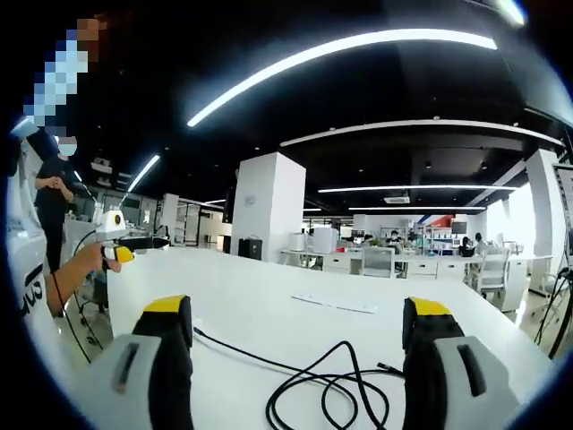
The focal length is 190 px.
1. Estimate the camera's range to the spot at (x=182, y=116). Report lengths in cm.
251.3 cm.
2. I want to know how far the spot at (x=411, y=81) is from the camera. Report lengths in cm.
161.0 cm.
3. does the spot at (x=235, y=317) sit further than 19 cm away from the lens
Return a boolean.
True
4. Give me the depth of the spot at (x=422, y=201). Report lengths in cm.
508.6 cm.
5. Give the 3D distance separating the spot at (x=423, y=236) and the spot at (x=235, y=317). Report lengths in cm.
591.5 cm.
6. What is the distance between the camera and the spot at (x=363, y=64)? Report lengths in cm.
159.8 cm.
